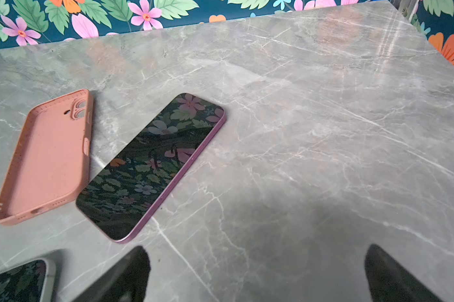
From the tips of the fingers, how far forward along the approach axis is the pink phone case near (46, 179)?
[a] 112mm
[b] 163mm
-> a
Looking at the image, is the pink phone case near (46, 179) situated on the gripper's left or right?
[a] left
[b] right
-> a
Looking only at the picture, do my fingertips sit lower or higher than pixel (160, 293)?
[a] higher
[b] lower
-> a
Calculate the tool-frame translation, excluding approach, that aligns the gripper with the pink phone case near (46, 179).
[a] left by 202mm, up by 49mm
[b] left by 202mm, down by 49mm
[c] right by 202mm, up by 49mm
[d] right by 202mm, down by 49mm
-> b
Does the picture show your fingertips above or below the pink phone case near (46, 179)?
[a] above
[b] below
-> b
